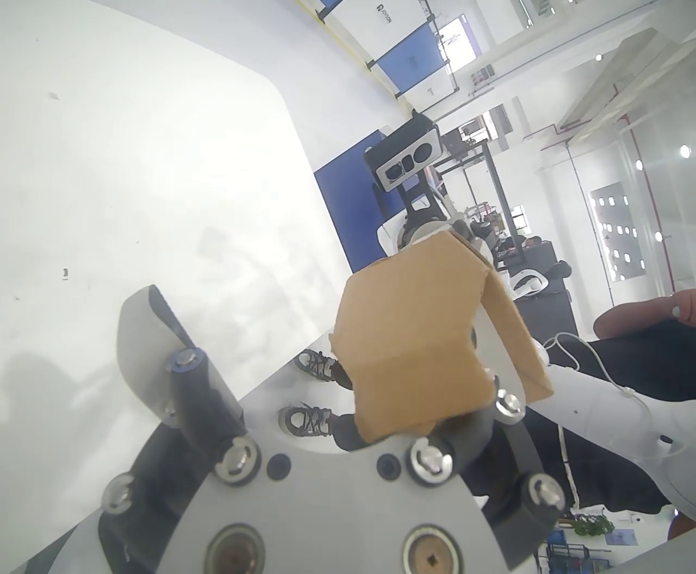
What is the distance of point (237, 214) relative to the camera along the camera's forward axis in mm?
427

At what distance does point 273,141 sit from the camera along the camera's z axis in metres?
0.557

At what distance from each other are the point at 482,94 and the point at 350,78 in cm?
297.1

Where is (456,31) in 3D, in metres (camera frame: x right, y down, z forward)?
(2.098, -4.546, 4.289)

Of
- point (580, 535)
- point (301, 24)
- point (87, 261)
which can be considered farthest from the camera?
point (580, 535)

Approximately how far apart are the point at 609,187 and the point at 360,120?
19.271 feet

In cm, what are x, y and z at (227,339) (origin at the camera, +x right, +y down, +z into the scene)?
(-15.2, 7.2, 35.3)

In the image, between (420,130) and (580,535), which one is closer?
(420,130)

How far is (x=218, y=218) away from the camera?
0.395 m

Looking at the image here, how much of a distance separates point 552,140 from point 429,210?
7.836 metres

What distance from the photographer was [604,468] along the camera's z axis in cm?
47.4

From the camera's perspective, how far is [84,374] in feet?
0.743

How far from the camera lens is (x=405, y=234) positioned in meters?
0.322

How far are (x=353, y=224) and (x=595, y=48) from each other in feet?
19.849

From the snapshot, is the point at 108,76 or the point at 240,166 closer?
the point at 108,76

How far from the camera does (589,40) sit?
11.180 feet

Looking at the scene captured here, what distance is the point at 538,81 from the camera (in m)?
4.229

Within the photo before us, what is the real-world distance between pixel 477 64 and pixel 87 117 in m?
6.359

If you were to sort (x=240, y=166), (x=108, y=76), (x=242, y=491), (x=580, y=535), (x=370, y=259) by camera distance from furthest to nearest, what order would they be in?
(x=580, y=535) > (x=370, y=259) > (x=240, y=166) > (x=108, y=76) > (x=242, y=491)

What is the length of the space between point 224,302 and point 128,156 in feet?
0.716

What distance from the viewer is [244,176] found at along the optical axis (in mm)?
462

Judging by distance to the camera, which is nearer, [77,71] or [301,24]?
[77,71]

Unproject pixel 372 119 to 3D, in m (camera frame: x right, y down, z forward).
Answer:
(0.447, -2.217, 3.387)
